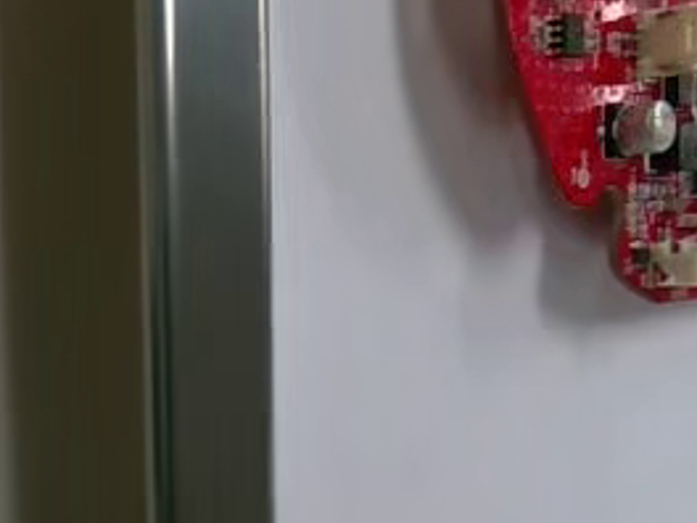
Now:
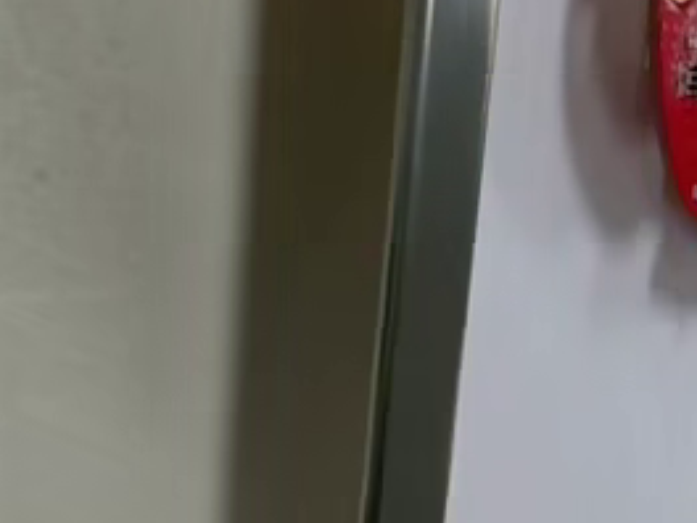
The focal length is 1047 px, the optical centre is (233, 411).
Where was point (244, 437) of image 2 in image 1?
out of view
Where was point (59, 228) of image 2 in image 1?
out of view
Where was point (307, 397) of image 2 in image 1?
[108, 467]
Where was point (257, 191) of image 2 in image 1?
[10, 206]
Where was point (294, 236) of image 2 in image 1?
[67, 261]
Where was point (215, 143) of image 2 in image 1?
out of view
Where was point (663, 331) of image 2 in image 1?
[563, 355]
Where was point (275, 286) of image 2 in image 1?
[49, 327]
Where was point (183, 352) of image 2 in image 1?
out of view
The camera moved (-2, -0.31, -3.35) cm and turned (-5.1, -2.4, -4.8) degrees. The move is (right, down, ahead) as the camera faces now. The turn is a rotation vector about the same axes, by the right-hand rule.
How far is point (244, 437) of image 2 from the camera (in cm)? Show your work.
Same point in image 1: out of view, so can't triangulate
Estimated depth ≈ 14.9 cm
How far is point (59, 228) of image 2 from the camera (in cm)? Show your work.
Same point in image 1: out of view, so can't triangulate
Estimated depth ≈ 13.1 cm
